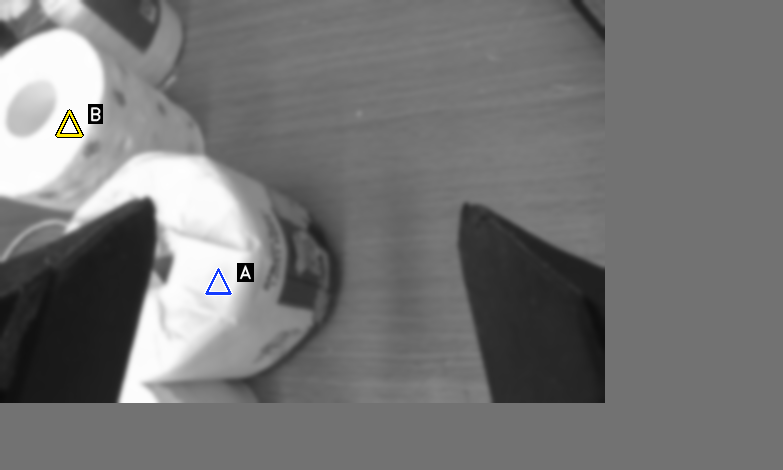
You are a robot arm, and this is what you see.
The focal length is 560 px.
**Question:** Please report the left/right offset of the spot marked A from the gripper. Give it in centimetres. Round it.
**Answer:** left by 4 centimetres

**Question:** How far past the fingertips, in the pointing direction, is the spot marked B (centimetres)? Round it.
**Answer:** 14 centimetres

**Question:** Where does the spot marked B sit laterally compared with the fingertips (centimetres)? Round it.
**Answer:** left by 14 centimetres

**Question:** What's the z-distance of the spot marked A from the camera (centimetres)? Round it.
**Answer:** 26 centimetres

